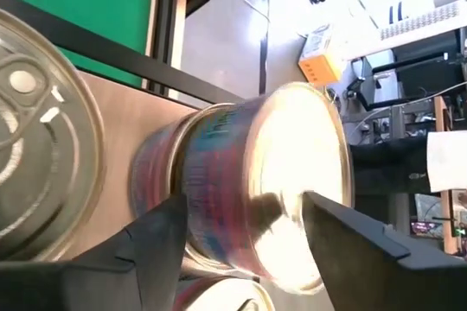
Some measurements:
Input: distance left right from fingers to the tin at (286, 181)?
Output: right by 1.3 cm
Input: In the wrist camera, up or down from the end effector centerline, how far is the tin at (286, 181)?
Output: up by 0.9 cm
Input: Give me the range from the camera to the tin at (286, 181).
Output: 10.7 cm
